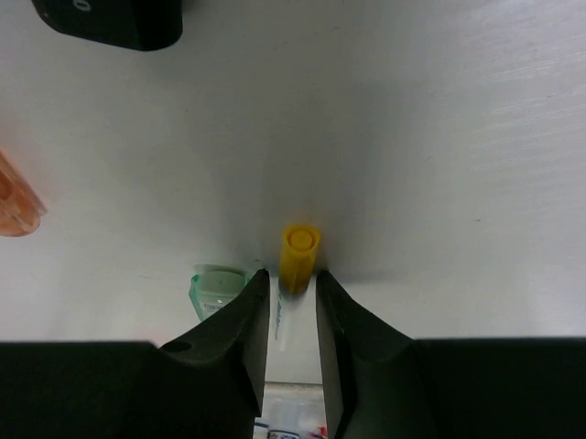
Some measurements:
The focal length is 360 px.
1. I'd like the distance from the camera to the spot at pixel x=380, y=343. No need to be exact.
0.07 m, roughly.
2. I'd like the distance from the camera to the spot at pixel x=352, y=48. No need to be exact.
0.07 m, roughly.
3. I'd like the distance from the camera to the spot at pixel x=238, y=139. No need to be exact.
0.09 m, roughly.
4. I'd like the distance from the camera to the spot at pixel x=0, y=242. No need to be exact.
0.15 m, roughly.
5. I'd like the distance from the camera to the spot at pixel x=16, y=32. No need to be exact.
0.07 m, roughly.
